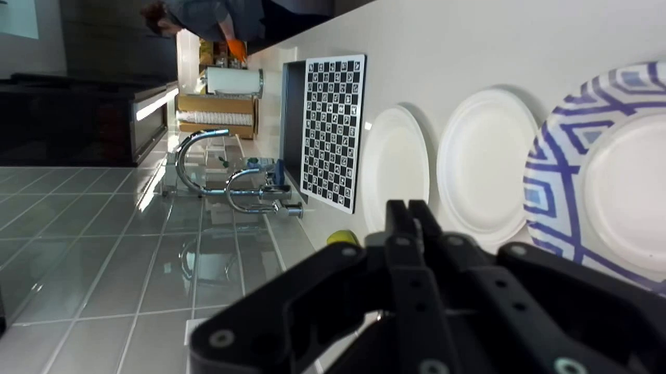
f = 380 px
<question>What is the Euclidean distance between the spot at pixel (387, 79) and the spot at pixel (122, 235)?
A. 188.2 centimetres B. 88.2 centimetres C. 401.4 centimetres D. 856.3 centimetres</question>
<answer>B</answer>
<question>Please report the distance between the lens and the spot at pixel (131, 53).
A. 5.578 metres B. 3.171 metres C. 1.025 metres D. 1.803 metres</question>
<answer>B</answer>
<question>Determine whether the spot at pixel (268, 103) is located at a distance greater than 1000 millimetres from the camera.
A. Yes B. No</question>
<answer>A</answer>
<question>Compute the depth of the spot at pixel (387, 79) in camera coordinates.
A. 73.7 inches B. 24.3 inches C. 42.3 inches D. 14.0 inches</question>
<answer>B</answer>
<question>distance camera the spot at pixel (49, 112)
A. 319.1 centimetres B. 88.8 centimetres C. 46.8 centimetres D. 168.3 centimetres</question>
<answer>D</answer>
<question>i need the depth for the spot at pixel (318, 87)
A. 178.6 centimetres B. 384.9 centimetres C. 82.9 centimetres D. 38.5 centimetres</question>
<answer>C</answer>
